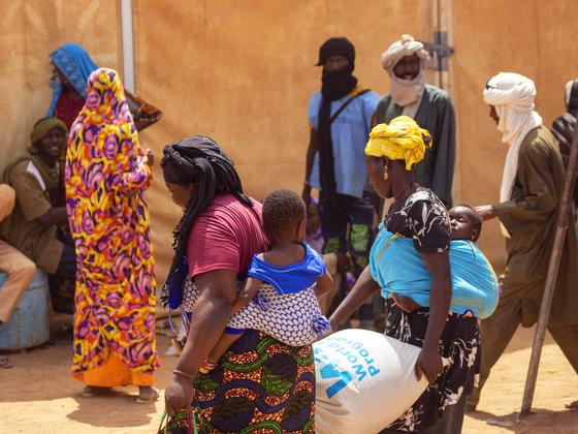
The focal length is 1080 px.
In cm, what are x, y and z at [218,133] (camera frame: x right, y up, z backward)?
(-59, 69, -895)

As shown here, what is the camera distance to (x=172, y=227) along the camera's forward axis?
9048 millimetres

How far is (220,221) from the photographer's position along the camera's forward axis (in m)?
3.48

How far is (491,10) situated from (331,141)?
2331 millimetres

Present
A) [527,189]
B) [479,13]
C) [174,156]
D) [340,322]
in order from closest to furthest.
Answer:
[174,156] < [340,322] < [527,189] < [479,13]

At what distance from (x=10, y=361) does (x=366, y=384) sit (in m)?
4.47

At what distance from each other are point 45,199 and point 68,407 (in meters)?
1.84

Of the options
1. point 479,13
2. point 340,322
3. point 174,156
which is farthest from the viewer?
point 479,13

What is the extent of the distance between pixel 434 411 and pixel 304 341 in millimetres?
905

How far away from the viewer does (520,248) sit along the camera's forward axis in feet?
19.8

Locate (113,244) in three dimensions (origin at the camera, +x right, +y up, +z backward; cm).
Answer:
(-108, -17, -659)

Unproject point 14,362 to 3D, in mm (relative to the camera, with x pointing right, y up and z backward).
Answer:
(-1977, -1047, -7725)

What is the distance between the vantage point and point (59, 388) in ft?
23.3

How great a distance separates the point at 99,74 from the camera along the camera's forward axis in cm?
658

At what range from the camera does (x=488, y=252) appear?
10092 millimetres

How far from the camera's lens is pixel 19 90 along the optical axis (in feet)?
26.8

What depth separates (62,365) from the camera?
7.72 m

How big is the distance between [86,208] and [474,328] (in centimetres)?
306

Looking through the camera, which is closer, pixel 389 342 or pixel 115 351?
pixel 389 342

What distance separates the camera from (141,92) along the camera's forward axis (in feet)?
28.2

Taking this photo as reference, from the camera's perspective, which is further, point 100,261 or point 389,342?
point 100,261

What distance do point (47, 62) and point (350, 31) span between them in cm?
258
